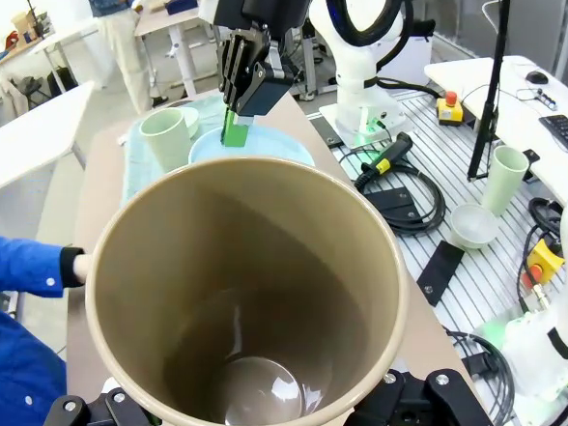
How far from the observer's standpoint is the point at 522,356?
1.480 ft

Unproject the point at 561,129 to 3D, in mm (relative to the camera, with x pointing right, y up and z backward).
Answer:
(859, 262, -819)

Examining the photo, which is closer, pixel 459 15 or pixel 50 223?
pixel 50 223

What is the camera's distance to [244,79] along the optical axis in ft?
0.923

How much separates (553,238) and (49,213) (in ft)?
8.903

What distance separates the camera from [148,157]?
0.805 metres

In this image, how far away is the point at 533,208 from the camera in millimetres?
681

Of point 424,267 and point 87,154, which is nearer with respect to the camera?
point 424,267

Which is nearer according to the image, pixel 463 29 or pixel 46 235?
pixel 46 235

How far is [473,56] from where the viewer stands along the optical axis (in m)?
3.022

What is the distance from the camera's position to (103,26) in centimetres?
197.7

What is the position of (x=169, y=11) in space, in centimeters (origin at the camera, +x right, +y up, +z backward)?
(-72.6, 129.3, -189.8)

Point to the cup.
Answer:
(245, 300)

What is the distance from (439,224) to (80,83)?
396.8 centimetres

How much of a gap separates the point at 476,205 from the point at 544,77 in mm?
814

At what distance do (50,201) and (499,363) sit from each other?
273.9 cm

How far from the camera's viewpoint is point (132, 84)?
2348 mm

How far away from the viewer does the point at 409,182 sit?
856mm
